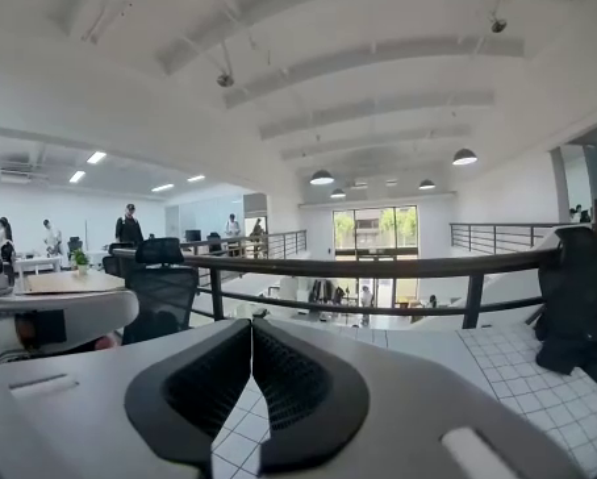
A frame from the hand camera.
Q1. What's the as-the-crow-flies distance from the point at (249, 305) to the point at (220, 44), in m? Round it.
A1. 4.82 m

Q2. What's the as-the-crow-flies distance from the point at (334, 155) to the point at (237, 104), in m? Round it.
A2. 3.68 m

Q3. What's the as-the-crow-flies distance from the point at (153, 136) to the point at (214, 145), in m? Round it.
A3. 1.31 m

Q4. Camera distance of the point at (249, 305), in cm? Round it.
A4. 440 cm

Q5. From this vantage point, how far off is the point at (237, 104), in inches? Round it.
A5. 123 in

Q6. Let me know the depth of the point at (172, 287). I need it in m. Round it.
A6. 1.06 m

